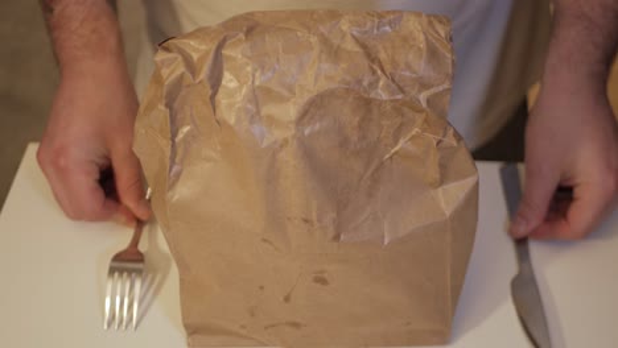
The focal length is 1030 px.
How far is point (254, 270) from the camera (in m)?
0.695
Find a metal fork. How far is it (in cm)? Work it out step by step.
Pixel: (124, 282)
Opposite edges: (115, 328), (148, 189)
Span in the image = sqrt((148 - 115)**2 + (328 - 189)**2) = 143 px
True span ~ 10.8 cm
Distance from the camera = focal length * true span / span in the image = 1030 * 10.8 / 143 = 77.8 cm
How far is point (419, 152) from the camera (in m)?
0.664
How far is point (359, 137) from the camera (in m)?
0.664
